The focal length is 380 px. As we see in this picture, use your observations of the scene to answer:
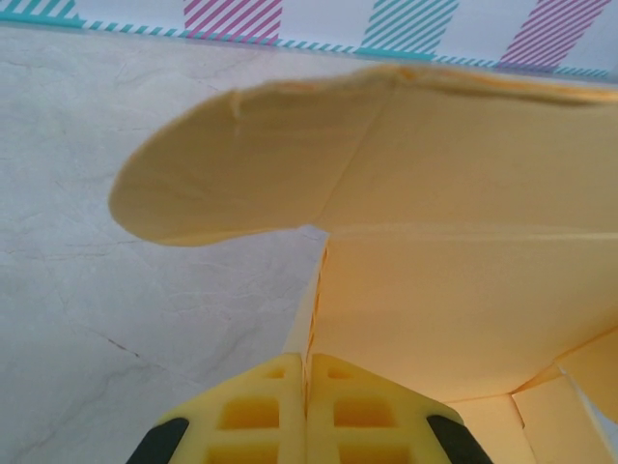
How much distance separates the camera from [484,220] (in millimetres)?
91

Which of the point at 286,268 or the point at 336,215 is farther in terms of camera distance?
the point at 286,268

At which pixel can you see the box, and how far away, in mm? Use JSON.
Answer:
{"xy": [444, 320], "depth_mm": 127}

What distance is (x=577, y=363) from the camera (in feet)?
0.508

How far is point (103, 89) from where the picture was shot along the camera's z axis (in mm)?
273

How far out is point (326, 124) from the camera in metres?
0.062

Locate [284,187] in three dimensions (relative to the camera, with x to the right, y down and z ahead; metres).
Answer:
(-0.004, -0.009, 0.072)

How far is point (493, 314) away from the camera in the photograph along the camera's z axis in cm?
12.8

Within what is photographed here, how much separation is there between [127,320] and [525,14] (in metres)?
0.471

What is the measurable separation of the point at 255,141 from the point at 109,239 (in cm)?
18.1

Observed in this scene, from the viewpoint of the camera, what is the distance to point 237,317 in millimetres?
203

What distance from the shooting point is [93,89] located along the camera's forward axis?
27.1cm

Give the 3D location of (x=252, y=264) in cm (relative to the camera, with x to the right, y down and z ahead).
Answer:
(-3.0, 1.8, 22.2)

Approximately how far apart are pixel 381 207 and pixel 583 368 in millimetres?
135

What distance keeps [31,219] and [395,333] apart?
0.667 feet

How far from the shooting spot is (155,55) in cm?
30.5

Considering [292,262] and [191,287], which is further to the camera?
[292,262]

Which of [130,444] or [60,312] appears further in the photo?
[60,312]
